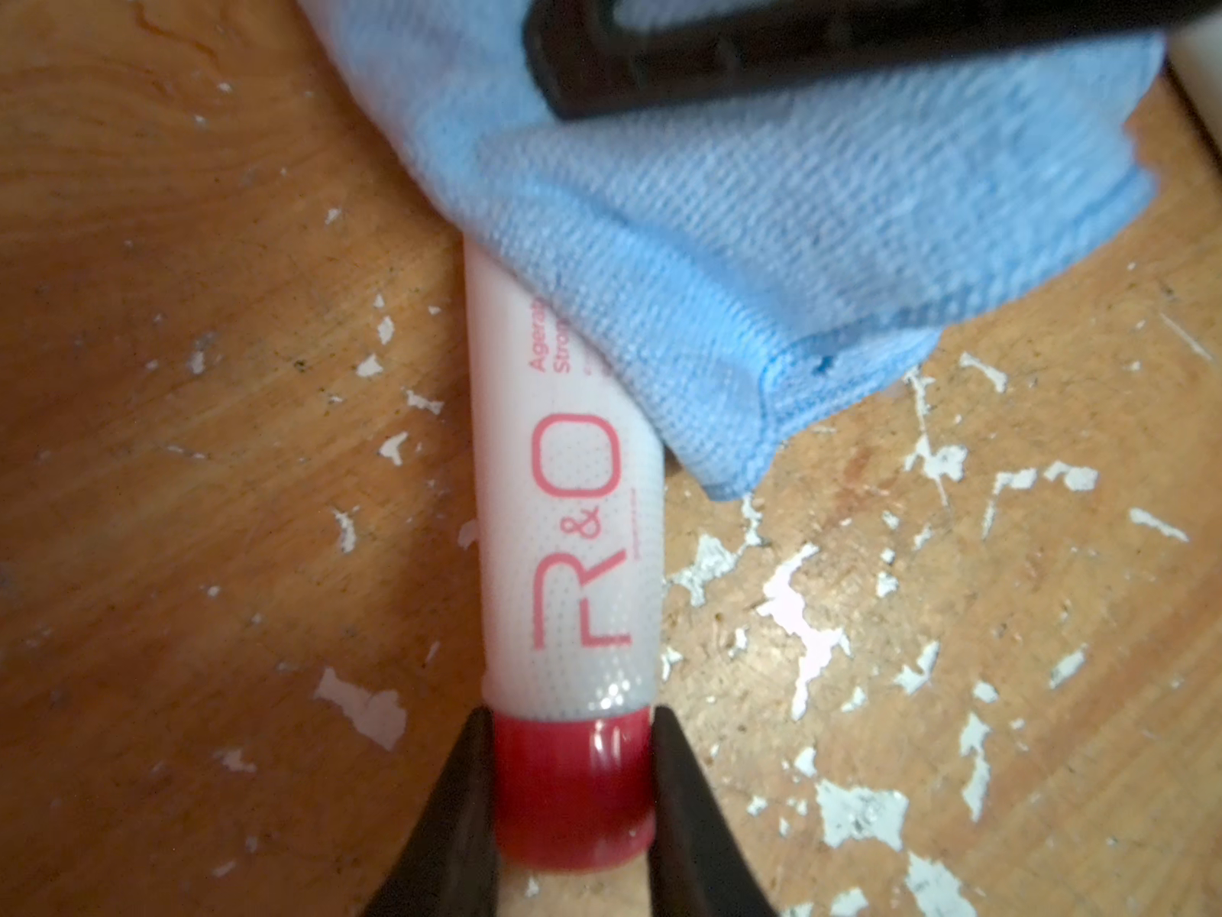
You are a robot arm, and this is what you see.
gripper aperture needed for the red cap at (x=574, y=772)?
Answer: My estimate is 0.023 m.
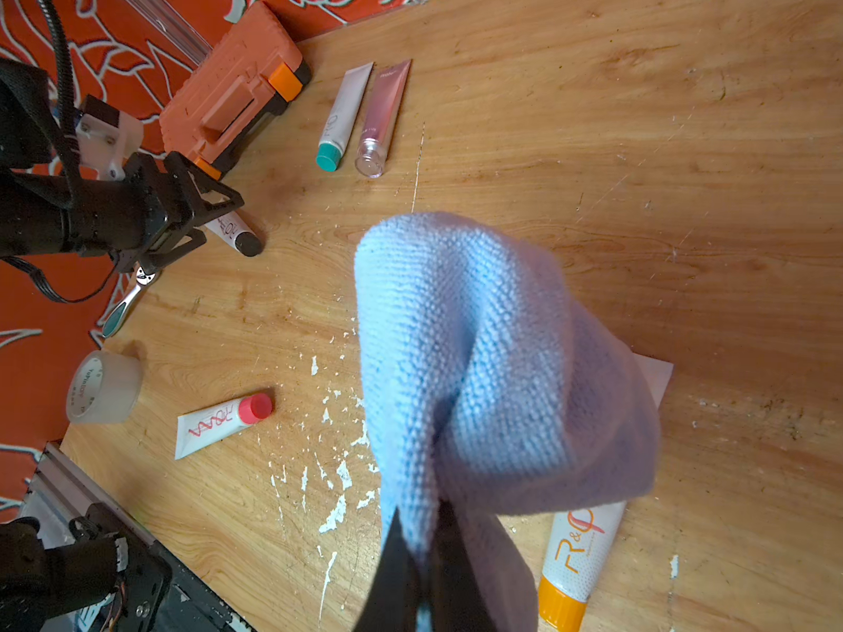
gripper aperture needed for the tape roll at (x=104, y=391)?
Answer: My estimate is 0.101 m.
